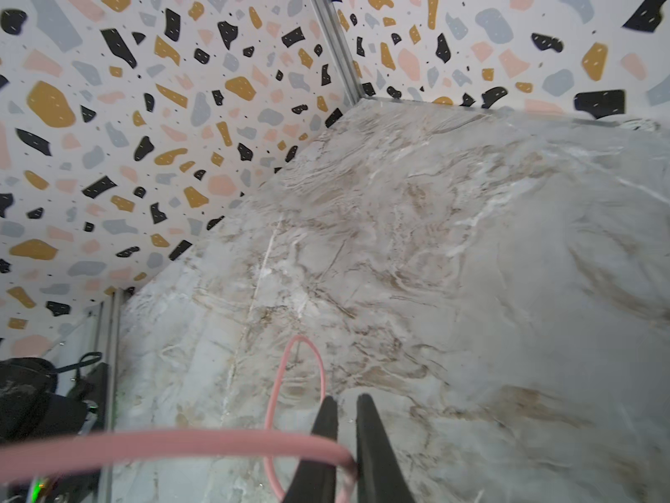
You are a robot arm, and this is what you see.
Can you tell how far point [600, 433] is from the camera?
18.5 cm
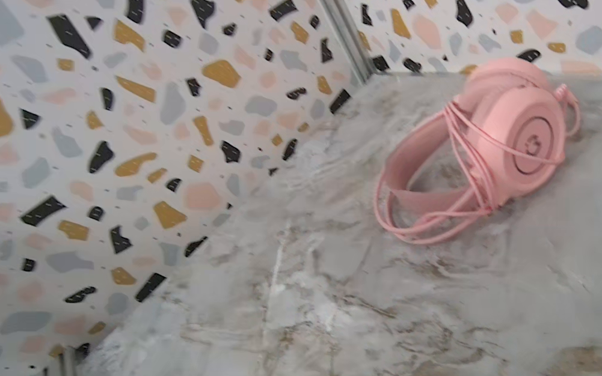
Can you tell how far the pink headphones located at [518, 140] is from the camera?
35.4 cm
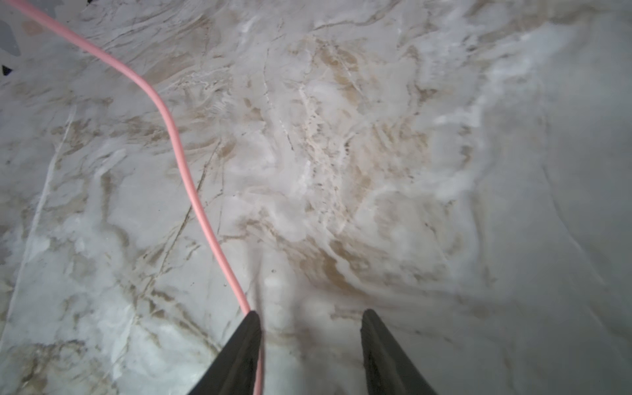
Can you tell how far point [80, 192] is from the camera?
17.5 cm
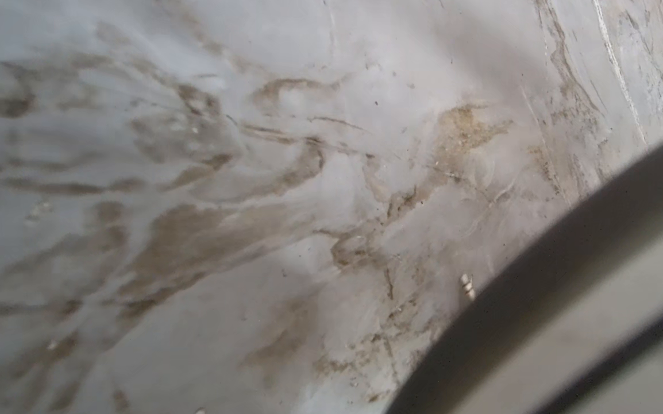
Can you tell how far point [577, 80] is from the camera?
23.7 cm
